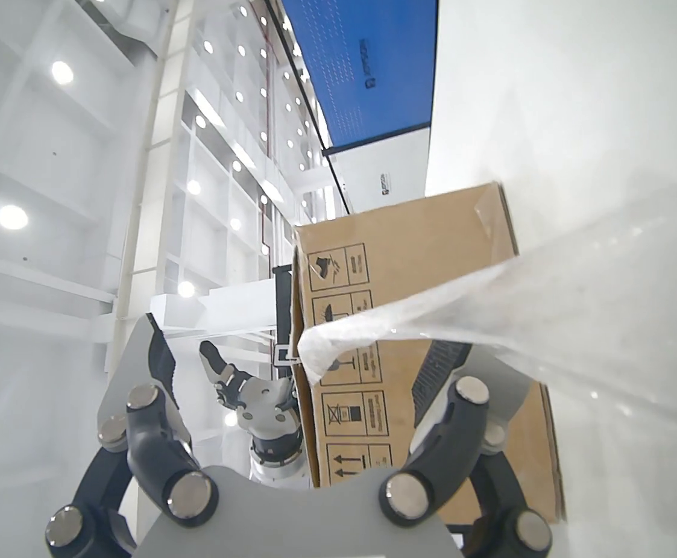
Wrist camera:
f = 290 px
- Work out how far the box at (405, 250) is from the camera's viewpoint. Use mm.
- about 233 millimeters
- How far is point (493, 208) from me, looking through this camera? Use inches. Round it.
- about 9 inches
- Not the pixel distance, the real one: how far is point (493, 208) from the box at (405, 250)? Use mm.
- about 75 millimeters
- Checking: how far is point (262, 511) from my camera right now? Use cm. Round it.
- about 6 centimeters
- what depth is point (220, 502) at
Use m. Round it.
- about 0.06 meters
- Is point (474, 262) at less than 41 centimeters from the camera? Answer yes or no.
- yes
